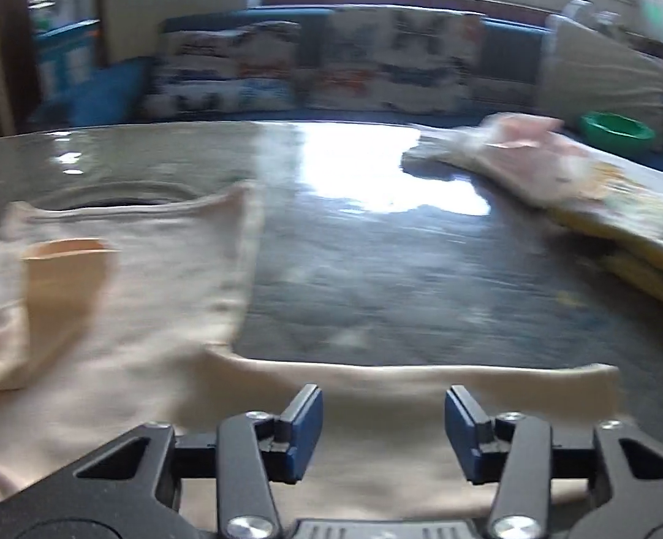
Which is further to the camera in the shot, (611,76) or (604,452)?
(611,76)

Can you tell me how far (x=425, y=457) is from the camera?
0.200 meters

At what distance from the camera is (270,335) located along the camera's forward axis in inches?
10.96

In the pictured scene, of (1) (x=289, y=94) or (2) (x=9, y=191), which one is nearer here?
(2) (x=9, y=191)

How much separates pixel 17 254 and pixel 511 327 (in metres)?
0.424

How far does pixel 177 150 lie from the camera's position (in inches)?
20.73

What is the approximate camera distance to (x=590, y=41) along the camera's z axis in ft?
4.923

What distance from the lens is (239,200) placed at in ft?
1.279

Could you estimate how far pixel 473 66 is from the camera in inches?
65.19

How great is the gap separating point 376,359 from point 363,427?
5.3cm

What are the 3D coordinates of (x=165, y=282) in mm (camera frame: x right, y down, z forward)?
(-122, 9, 319)

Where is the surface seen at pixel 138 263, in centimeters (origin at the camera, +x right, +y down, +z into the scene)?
(-15.3, -0.5, 33.9)

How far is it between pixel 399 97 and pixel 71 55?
2.879 m

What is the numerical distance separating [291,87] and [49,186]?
144.8 centimetres

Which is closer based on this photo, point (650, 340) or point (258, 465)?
point (258, 465)

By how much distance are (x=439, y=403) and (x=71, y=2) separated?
4.692 metres

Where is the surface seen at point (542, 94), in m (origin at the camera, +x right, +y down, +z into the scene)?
(0.839, -0.724, 1.610)

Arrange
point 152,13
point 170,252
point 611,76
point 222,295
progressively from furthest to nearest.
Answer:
point 152,13, point 611,76, point 170,252, point 222,295

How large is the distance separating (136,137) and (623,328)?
0.615m

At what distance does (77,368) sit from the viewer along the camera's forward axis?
0.250 meters

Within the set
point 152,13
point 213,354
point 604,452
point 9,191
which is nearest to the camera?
point 604,452

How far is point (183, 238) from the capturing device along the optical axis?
1.191ft

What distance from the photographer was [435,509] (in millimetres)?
177
